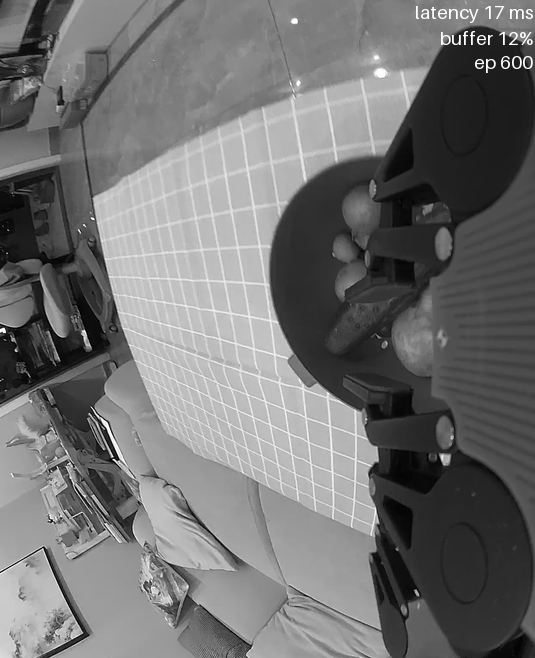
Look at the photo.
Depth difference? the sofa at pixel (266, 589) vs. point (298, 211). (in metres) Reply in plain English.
Roughly 0.658 m.
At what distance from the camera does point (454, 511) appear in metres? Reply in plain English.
Roughly 0.046 m.
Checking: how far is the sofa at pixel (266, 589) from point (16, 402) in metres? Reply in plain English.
That's roughly 2.194 m.
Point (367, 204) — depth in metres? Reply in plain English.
Close to 0.213 m.
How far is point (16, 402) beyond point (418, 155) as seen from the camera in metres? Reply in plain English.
Depth difference is 1.801 m.
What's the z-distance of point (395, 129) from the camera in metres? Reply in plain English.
0.214 m, roughly.
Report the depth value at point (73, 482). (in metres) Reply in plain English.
It's about 1.272 m away.
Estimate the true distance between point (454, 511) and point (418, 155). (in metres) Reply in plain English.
That's roughly 0.077 m.
